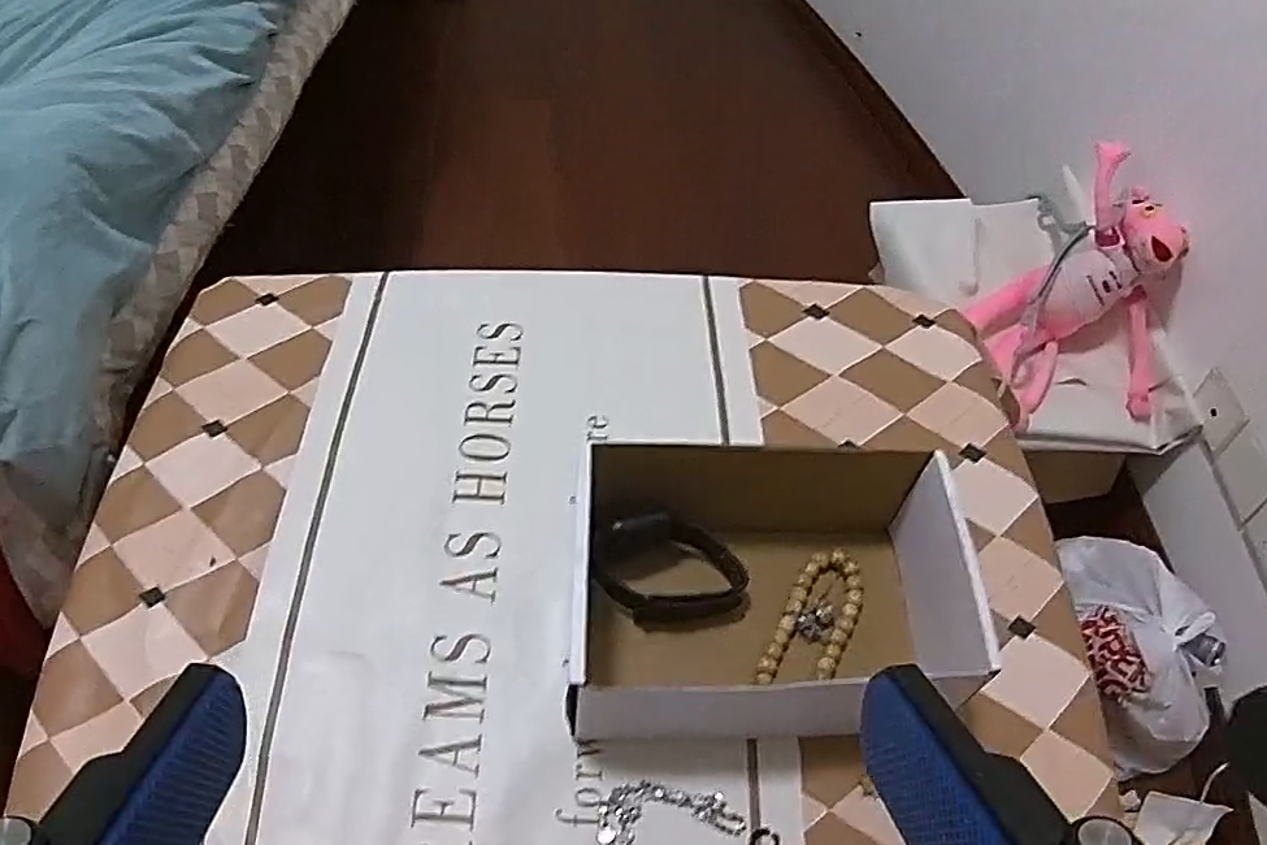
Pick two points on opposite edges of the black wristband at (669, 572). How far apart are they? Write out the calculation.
True size: about 5.5 cm
Edges: (665, 512), (673, 623)
Apparent size = sqrt((673 - 665)^2 + (623 - 512)^2) = 111 px
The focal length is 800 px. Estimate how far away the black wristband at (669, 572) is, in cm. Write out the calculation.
Depth = focal length * true size / apparent size = 800 * 5.5 / 111 = 39.6 cm
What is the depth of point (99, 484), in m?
0.489
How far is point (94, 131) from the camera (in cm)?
48.8
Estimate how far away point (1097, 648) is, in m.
0.641
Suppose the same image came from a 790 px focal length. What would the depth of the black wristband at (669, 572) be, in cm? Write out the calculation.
Depth = focal length * true size / apparent size = 790 * 5.5 / 111 = 39.1 cm
